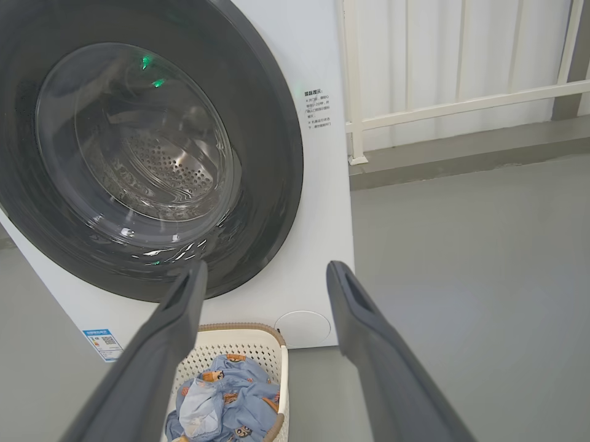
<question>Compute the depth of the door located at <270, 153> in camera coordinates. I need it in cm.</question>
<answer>36.6 cm</answer>
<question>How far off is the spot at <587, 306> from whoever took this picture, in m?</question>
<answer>0.617 m</answer>
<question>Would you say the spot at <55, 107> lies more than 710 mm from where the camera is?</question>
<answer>No</answer>
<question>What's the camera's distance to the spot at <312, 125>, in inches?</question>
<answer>15.2 in</answer>
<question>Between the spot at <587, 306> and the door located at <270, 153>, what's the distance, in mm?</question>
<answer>674 mm</answer>
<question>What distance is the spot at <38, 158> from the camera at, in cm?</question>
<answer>39.5 cm</answer>
